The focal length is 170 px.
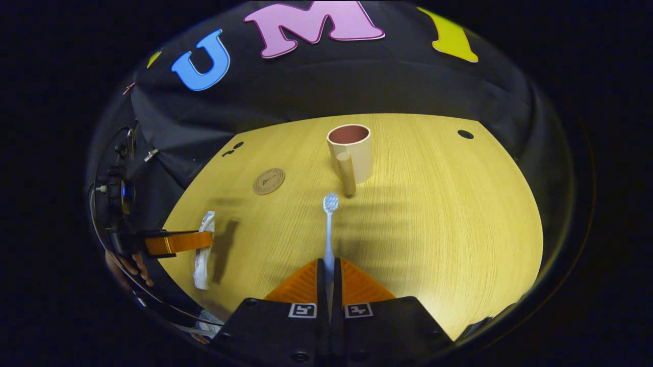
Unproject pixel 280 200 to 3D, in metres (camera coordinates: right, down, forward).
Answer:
(-0.098, 0.028, 0.339)

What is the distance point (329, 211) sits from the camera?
16.4 centimetres

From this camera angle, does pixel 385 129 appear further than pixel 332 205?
Yes

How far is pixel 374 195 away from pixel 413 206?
75 millimetres

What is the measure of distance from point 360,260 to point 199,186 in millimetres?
602

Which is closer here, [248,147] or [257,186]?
[257,186]

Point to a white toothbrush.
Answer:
(329, 224)

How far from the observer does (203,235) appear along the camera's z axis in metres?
0.17

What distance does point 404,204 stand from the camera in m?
0.26

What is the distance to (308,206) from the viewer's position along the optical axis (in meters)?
0.31

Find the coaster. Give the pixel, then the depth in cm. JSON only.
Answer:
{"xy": [269, 181], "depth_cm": 39.3}

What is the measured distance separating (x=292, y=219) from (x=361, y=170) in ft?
0.54

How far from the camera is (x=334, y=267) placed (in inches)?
4.41

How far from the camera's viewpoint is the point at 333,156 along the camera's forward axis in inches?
11.38

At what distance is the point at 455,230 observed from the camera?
19.6cm

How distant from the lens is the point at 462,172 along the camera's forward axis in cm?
26.6

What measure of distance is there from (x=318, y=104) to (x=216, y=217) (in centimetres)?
52.4

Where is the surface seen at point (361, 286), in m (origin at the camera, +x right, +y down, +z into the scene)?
(0.022, 0.069, 0.083)

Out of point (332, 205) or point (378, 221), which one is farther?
point (378, 221)

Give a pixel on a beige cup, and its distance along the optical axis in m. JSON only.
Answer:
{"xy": [352, 150], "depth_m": 0.256}
